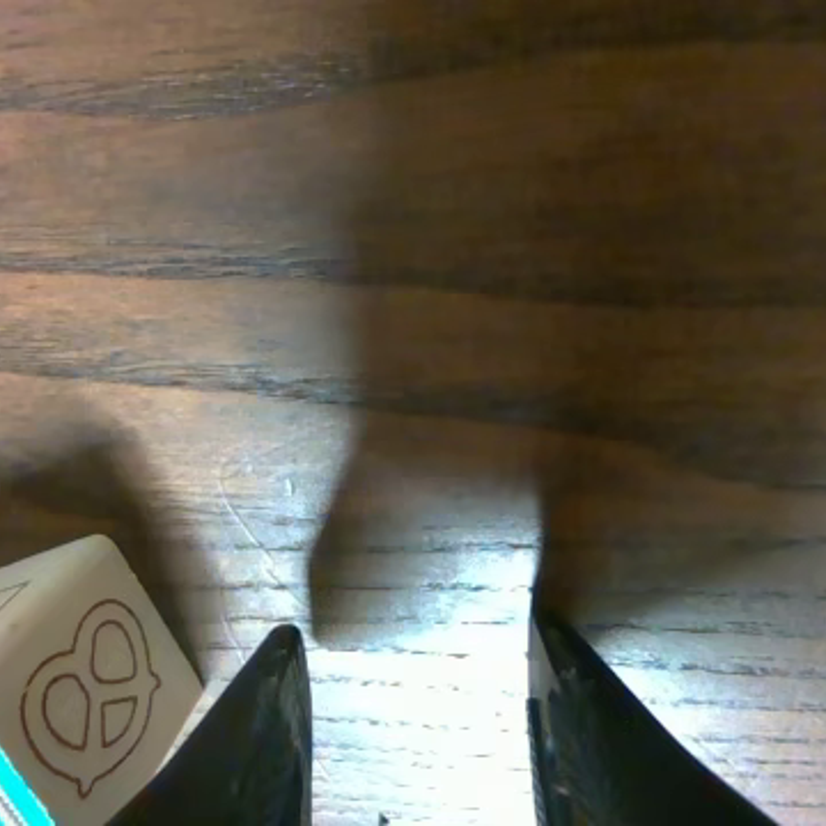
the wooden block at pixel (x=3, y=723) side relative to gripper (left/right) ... left
